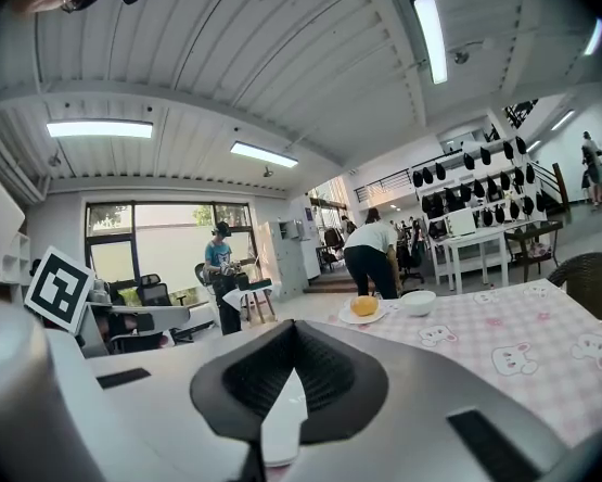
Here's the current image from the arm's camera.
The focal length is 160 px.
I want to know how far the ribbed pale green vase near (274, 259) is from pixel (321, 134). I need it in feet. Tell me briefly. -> I can't answer that: there isn't a ribbed pale green vase in the photo.
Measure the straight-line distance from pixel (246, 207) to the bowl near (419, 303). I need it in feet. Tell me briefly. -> Around 14.0 ft.
